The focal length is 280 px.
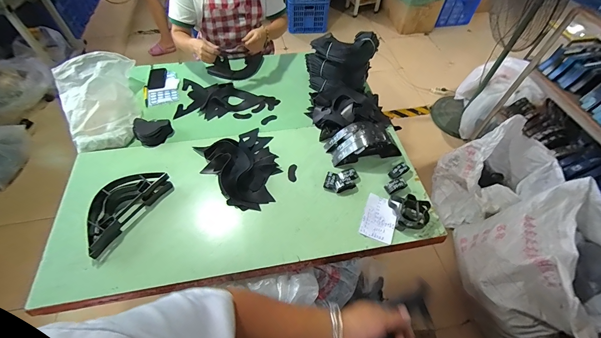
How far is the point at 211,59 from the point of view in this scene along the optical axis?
1053mm

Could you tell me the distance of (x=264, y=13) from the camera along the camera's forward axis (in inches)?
50.68

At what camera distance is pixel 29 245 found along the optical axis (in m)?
1.428

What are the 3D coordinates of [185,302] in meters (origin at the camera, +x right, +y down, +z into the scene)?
(-0.132, 0.153, 0.320)

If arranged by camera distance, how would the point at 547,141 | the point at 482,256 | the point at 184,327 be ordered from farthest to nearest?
1. the point at 547,141
2. the point at 482,256
3. the point at 184,327

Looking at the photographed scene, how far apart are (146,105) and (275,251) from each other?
29.98 inches

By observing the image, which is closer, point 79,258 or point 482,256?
point 79,258

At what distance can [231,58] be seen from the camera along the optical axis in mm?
1303

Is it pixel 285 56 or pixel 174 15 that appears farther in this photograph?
pixel 285 56

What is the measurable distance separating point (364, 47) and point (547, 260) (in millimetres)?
1106

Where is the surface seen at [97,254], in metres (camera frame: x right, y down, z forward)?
(-0.547, 0.229, 0.752)

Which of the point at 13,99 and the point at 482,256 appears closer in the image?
the point at 482,256

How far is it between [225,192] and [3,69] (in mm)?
1506

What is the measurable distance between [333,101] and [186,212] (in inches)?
25.97

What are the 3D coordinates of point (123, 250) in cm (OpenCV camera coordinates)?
(-49.2, 22.5, 77.7)

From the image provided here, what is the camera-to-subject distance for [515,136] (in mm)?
1401

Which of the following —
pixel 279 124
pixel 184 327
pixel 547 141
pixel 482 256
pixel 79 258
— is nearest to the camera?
pixel 184 327

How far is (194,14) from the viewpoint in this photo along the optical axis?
1.178 metres

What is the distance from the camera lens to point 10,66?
146.1 centimetres

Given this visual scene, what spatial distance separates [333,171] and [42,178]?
5.272 ft

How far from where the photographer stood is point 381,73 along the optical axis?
247.5 cm

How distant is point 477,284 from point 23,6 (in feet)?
8.158

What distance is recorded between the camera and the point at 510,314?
3.987 feet
